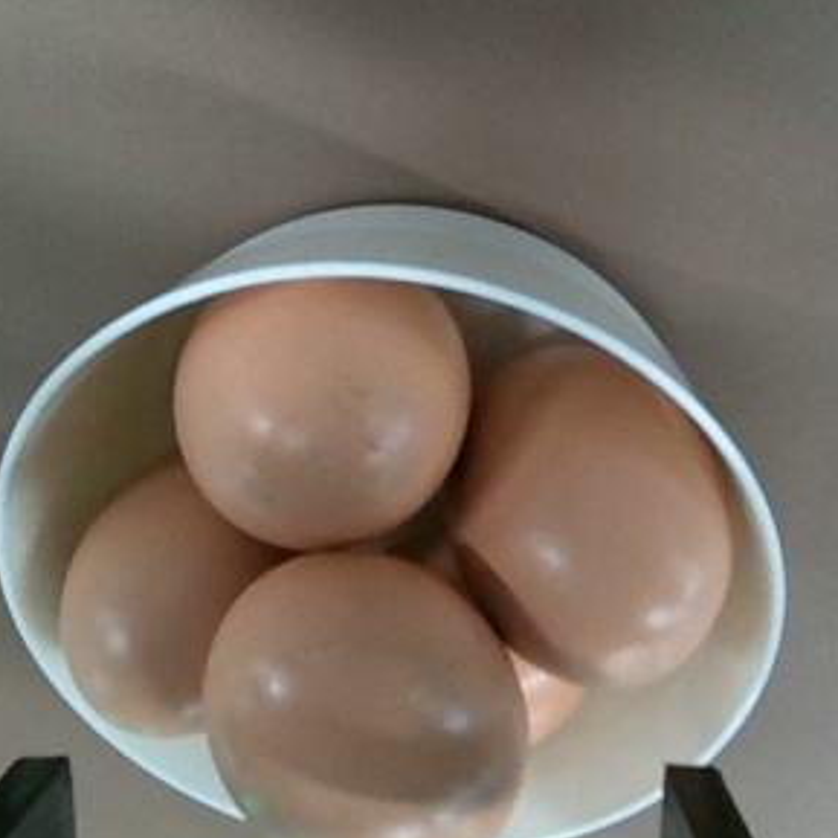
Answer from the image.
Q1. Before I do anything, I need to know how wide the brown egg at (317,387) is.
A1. 1.6 inches

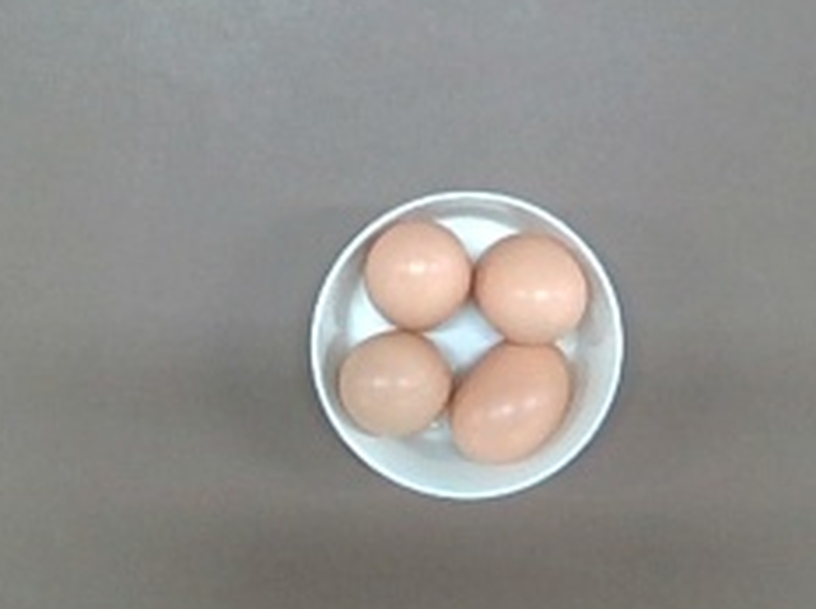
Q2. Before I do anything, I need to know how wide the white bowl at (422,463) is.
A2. 4.7 inches

